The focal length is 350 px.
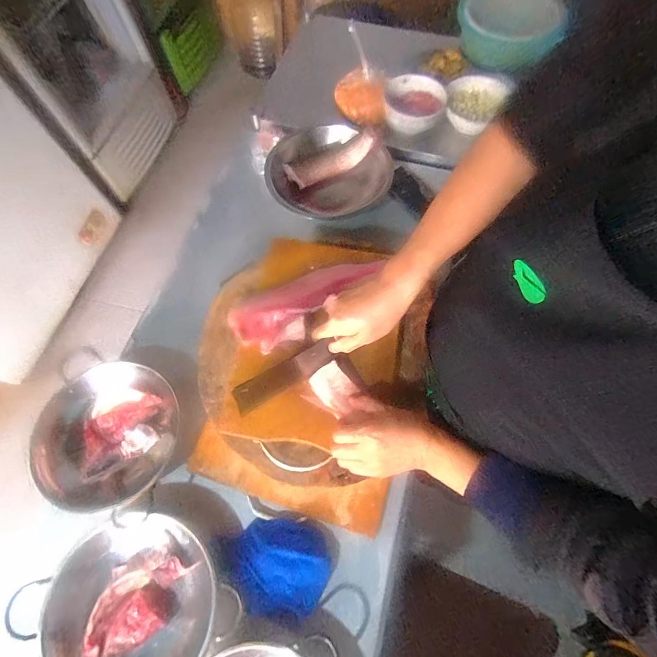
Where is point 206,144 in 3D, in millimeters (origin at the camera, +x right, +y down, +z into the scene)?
(-581, -878, 1668)

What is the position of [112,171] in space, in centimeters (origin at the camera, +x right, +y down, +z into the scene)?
(-85.2, -61.9, 138.3)

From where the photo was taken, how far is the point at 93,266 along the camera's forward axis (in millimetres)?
1558

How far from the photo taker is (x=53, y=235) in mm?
1365

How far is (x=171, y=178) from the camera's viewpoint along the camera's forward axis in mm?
1571

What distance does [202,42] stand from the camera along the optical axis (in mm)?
1428

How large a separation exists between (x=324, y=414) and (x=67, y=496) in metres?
0.410

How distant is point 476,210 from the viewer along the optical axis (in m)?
0.407

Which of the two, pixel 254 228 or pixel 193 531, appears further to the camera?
pixel 254 228

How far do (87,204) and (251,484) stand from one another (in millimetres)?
1384

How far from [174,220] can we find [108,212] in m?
0.295

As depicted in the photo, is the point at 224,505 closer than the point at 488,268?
No

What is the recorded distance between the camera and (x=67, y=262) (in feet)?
4.798

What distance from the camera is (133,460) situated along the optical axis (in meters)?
0.603

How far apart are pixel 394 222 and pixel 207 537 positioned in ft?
2.370

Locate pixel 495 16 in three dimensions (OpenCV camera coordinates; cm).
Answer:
(47.1, -87.9, 97.9)

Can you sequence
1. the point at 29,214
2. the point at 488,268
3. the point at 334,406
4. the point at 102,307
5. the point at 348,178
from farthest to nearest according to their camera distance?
the point at 102,307, the point at 29,214, the point at 348,178, the point at 334,406, the point at 488,268

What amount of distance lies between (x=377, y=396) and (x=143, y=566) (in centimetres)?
44.2

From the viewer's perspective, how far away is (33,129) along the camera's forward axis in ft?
3.563

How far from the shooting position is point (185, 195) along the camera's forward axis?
1.680m

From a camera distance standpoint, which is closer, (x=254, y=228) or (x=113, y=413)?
(x=113, y=413)

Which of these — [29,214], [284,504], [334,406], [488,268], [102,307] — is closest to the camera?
[488,268]

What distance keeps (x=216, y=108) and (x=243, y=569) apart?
177.8cm
